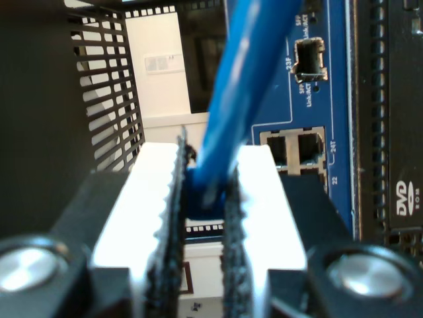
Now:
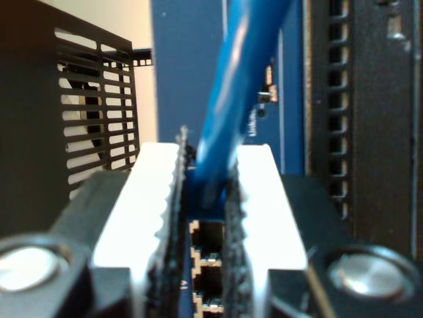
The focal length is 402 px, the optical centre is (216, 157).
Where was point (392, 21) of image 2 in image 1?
[414, 21]
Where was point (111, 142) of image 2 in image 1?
[116, 102]
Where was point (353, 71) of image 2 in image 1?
[389, 59]
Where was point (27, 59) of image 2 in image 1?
[47, 34]
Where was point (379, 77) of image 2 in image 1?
[406, 62]
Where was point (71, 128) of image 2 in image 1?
[86, 94]
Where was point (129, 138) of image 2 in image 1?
[129, 96]
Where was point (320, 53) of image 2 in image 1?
[364, 46]
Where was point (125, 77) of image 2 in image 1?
[118, 36]
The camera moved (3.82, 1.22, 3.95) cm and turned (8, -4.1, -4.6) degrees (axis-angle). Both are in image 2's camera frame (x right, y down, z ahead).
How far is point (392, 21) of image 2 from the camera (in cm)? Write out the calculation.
Same point in image 1: (414, 21)
Lens distortion: small
Without the rotation = (414, 21) rotated by (-8, 4.1, 4.6) degrees = (452, 94)
Parallax in y = 94 - 21 = 73 px
Pixels from centre = 94 - 157 = -63 px
Depth = (focal length * move down - pixels from centre * move ahead) / parallax = (402 * 1.22 - (-63) * 3.95) / 73 = (490.44 - (-248.85)) / 73 = 739.29 / 73 = 10.1 cm
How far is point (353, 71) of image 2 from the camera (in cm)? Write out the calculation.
Same point in image 1: (389, 59)
Lens distortion: small
Without the rotation = (389, 59) rotated by (-8, 4.1, 4.6) degrees = (425, 130)
Parallax in x = 425 - 353 = 72 px
Pixels from centre = 425 - 216 = 209 px
Depth = (focal length * move right - pixels from centre * move ahead) / parallax = (402 * 3.82 - 209 * 3.95) / 72 = (1535.64 - 825.55) / 72 = 710.09 / 72 = 9.9 cm
